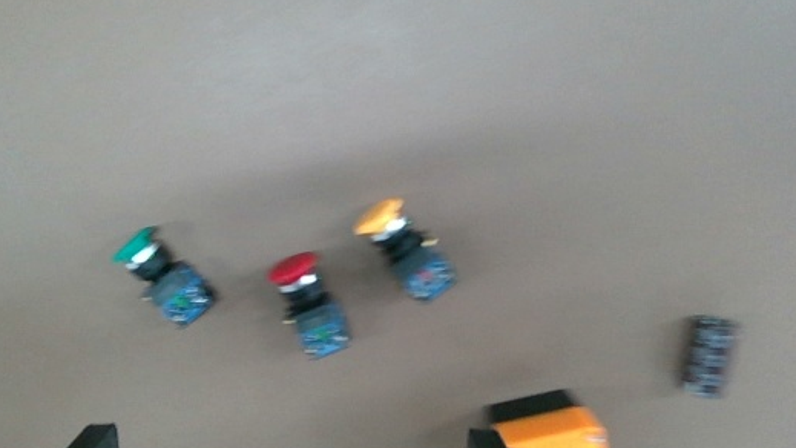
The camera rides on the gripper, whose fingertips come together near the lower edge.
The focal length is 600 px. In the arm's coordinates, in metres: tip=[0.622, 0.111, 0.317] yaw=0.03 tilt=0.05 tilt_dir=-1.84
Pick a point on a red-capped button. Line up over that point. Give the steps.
Red-capped button: pixel (298, 264)
Spot straight below the gripper: (326, 237)
Gap right in the picture ≈ -0.022 m
Gap up in the picture ≈ -0.017 m
Picture right, in the arm's axes = (cos(yaw), sin(yaw)) = (cos(0.03), sin(0.03)) = (1.000, 0.030)
Picture up, in the arm's axes = (-sin(yaw), cos(yaw)) = (-0.030, 1.000)
Move = gap right × picture right + gap up × picture up = -0.022 × (1.000, 0.030) + (-0.017) × (-0.030, 1.000) = (-0.021, -0.018) m
Target = tip + move = (0.622, 0.111) + (-0.021, -0.018) = (0.601, 0.093) m
Length of the move = √((-0.021)² + (-0.018)²) = 0.028 m
Lined up already (within 0.02 m)? 0.028 ≥ 0.02, so no
